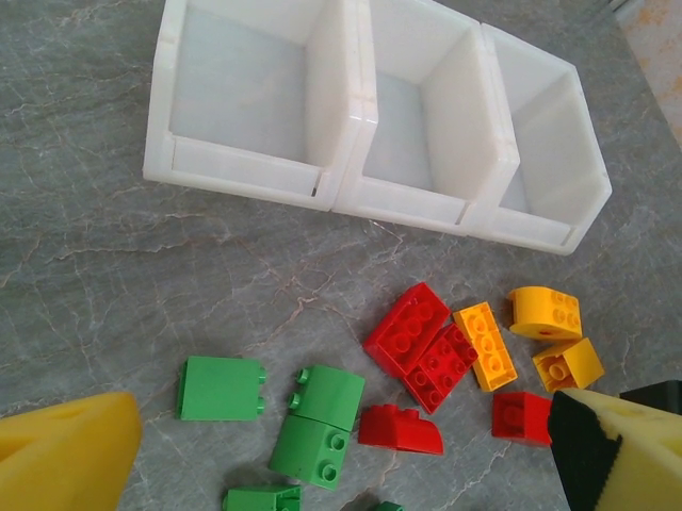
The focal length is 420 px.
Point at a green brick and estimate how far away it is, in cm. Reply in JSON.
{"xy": [311, 447], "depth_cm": 23.3}
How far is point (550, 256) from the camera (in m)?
0.41
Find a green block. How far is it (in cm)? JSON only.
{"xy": [218, 388], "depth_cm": 21.7}
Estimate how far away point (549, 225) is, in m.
0.36
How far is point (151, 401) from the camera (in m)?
0.23
